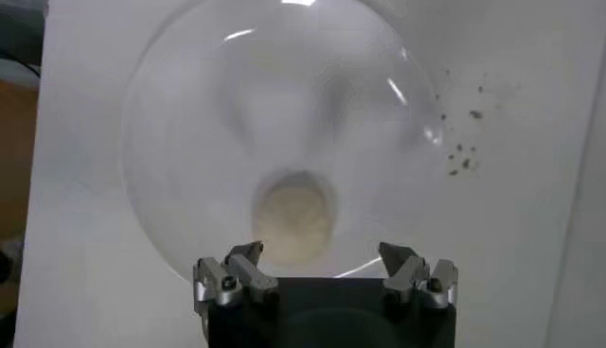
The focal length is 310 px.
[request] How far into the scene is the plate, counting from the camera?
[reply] 0.31 m
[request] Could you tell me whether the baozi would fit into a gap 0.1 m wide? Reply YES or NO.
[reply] YES
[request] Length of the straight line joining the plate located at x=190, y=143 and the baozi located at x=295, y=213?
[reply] 0.13 m
